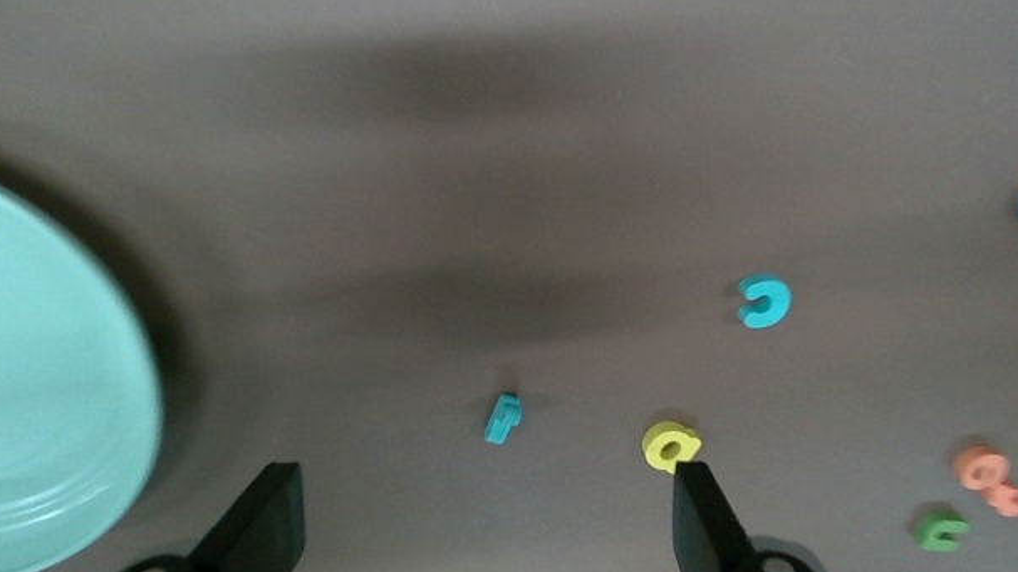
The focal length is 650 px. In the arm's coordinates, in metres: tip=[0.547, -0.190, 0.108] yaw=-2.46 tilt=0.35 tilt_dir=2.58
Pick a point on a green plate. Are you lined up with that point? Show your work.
Green plate: at (76, 410)
Where the gripper would land: (470, 264)
Error right in the image ≈ -0.166 m
Error up in the image ≈ -0.049 m
Image right, in the arm's axes = (cos(yaw), sin(yaw)) = (cos(-2.46), sin(-2.46)) = (-0.777, -0.630)
Image up, in the arm's axes = (-sin(yaw), cos(yaw)) = (0.630, -0.777)
Move = error right × image right + error up × image up = -0.166 × (-0.777, -0.630) + (-0.049) × (0.630, -0.777) = (0.098, 0.143) m
Target = tip + move = (0.547, -0.190) + (0.098, 0.143) = (0.645, -0.047) m
Distance to move = √(0.098² + 0.143²) = 0.173 m
Lined up (within 0.02 m)? 0.173 ≥ 0.02, so no
